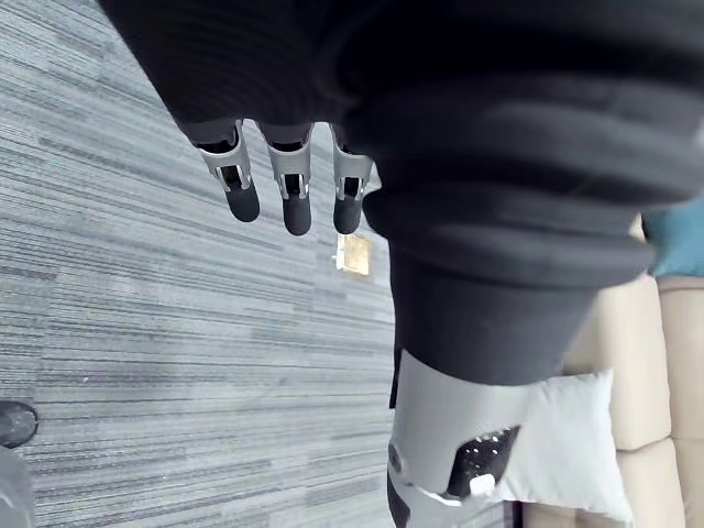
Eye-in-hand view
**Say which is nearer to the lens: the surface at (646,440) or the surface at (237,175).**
surface at (237,175)

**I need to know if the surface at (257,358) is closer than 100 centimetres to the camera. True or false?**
true

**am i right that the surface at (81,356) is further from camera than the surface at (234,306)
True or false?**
false

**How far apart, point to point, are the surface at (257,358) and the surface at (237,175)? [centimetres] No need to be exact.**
58

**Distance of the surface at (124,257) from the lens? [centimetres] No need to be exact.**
55

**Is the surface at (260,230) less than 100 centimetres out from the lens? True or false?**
true

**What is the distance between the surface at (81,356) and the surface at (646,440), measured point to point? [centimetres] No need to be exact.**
145

